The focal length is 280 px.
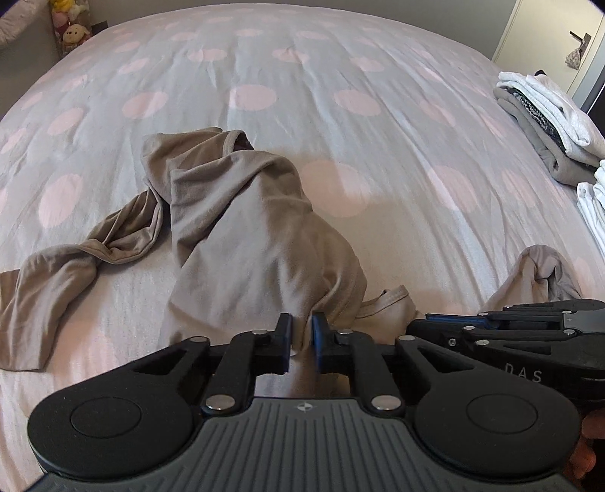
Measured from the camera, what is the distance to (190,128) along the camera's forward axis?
0.949 feet

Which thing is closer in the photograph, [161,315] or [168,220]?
[161,315]

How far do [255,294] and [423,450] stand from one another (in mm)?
133

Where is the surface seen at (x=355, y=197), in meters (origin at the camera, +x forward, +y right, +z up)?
(0.263, 0.049, 0.052)

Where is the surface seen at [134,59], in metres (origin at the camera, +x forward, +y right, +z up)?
(0.398, -0.348, 0.394)

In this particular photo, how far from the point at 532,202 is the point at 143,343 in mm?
503

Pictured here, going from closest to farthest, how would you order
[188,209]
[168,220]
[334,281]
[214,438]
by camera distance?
[214,438]
[334,281]
[188,209]
[168,220]

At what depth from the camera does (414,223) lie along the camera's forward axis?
0.844 ft

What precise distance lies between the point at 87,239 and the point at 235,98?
25.7 centimetres

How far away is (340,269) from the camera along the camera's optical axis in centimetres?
17.4

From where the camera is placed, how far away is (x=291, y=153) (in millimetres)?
284

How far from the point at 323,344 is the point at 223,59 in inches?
19.49

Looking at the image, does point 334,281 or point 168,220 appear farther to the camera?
point 168,220

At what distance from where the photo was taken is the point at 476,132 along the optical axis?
1.270 ft

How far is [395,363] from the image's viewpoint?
0.286ft

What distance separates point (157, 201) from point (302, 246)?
0.425 feet

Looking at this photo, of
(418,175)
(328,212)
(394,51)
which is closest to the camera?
(328,212)

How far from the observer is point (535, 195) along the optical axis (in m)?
0.33

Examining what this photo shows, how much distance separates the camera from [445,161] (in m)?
0.32

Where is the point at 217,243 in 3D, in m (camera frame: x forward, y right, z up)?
(0.183, -0.057, 0.006)

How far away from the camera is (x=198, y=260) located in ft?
0.60

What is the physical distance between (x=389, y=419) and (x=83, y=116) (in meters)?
0.49

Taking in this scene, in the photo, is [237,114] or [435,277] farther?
[237,114]
